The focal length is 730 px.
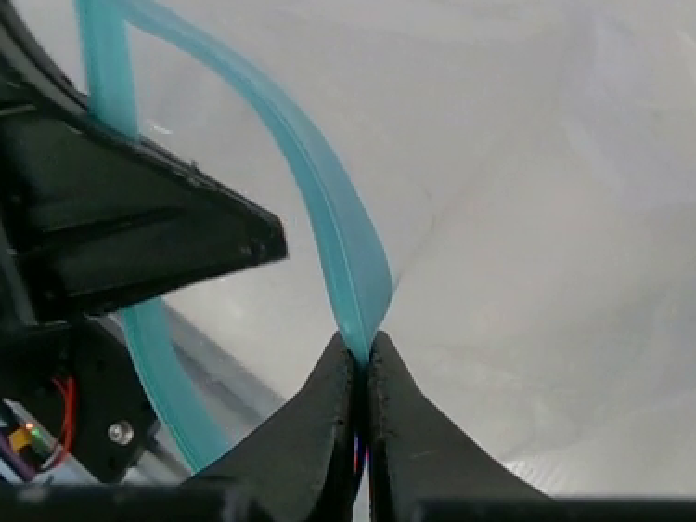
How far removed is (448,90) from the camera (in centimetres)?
39.4

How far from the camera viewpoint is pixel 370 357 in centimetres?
13.6

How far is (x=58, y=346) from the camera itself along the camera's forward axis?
435 mm

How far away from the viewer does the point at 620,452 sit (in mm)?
331

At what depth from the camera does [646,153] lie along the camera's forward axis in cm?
35.2

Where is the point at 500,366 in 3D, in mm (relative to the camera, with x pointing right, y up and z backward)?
(76, -53, -358)

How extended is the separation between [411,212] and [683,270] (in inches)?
5.43

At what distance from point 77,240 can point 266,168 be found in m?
0.210

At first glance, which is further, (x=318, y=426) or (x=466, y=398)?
(x=466, y=398)

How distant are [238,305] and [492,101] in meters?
0.179

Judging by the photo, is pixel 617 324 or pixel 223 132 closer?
pixel 617 324

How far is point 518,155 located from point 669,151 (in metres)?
0.072

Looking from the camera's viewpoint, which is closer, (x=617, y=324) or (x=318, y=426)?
(x=318, y=426)

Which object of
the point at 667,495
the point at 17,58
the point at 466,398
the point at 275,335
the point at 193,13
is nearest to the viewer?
the point at 17,58

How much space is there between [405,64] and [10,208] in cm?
25.0

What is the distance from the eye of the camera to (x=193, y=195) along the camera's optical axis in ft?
0.755

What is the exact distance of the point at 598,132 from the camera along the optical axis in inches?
14.25

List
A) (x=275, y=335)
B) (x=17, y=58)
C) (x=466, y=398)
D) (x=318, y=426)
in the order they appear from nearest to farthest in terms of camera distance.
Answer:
(x=318, y=426) → (x=17, y=58) → (x=466, y=398) → (x=275, y=335)

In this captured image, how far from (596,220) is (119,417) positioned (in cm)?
28.8

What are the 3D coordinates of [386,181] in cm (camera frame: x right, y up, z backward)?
(2.1, 4.3, -39.7)

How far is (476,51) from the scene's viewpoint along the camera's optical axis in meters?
0.392

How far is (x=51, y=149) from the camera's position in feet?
0.704

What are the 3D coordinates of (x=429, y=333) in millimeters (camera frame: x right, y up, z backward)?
(42, -38, -374)
